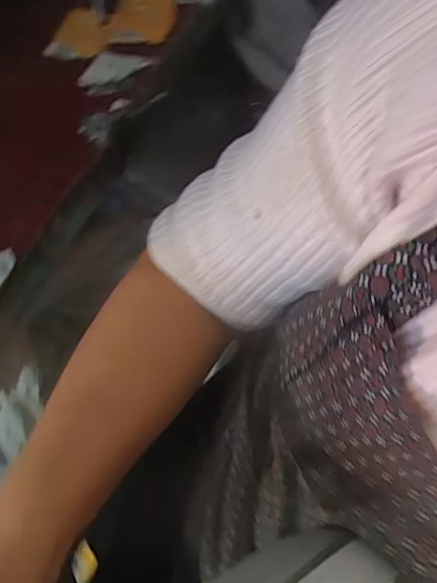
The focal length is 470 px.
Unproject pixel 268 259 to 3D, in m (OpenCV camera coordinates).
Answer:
(0.027, -0.017, 0.256)

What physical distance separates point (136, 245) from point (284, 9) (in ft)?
1.233

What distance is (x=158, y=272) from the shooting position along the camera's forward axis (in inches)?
12.32

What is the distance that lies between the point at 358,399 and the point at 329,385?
19 millimetres

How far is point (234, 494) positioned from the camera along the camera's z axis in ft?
1.227

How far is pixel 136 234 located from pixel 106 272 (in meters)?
0.071

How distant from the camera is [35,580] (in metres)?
0.207

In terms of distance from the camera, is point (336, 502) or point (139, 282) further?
point (139, 282)

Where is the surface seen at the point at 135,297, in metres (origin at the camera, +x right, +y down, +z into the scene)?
(-0.054, 0.004, 0.305)

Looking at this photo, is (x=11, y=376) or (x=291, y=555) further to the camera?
(x=11, y=376)

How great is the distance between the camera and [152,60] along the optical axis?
59.8 cm

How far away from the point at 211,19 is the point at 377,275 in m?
0.615

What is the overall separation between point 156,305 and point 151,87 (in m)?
0.402

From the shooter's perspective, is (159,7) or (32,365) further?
(159,7)

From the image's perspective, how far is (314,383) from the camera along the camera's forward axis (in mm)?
264

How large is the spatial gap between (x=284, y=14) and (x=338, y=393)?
578 millimetres

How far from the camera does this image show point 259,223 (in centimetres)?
24.9

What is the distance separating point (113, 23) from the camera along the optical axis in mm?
612

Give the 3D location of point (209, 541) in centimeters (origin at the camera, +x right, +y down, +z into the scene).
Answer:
(-0.7, 19.6, 36.8)

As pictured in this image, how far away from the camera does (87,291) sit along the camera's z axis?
688mm

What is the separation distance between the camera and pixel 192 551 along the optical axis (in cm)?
36.9

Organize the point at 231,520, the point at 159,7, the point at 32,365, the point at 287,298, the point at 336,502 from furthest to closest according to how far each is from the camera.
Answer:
the point at 159,7
the point at 32,365
the point at 231,520
the point at 287,298
the point at 336,502

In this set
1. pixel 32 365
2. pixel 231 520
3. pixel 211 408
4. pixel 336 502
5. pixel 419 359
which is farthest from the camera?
pixel 32 365
